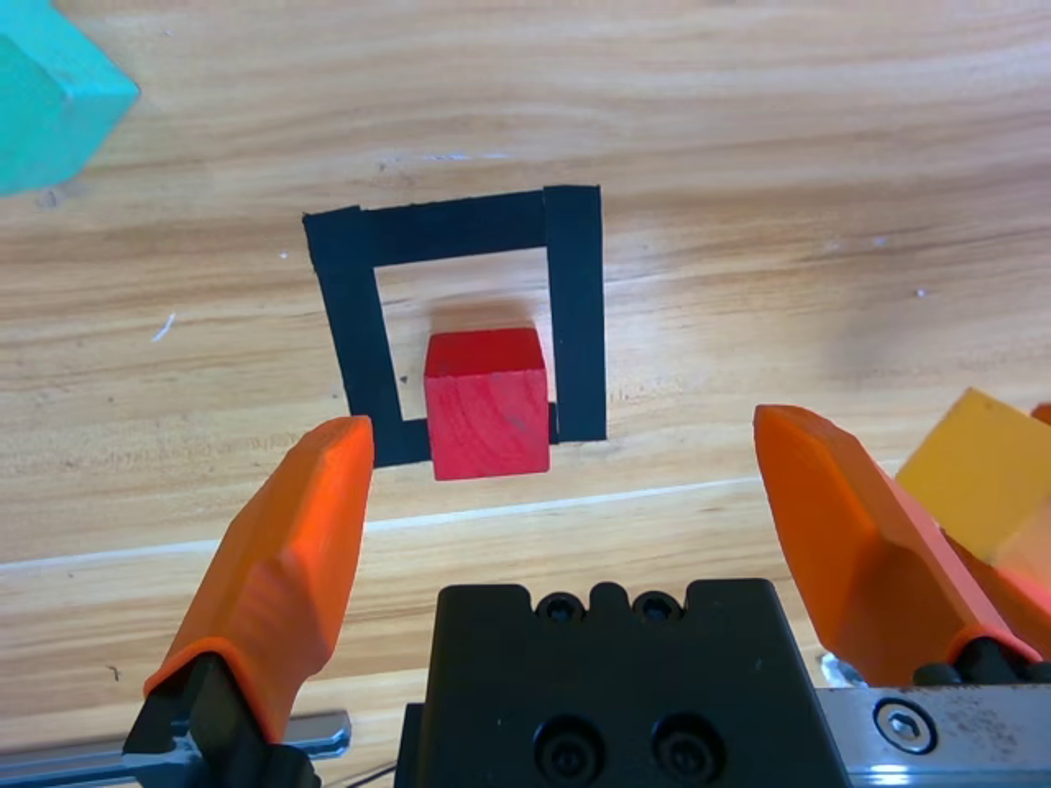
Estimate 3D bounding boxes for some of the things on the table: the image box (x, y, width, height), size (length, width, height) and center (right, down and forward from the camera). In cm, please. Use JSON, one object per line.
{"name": "red cube", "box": [425, 328, 125, 153], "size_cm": [4.0, 3.9, 4.1], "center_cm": [-1.4, 0.1, 23.2]}

